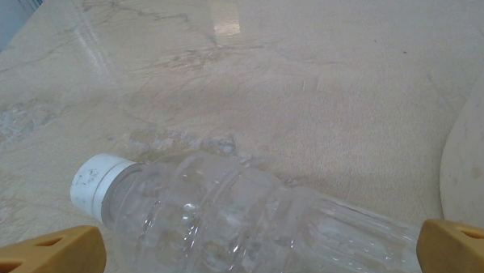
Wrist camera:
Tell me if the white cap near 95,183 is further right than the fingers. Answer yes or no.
no
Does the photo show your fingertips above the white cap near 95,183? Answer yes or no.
no
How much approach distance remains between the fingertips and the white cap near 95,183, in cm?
4.3cm
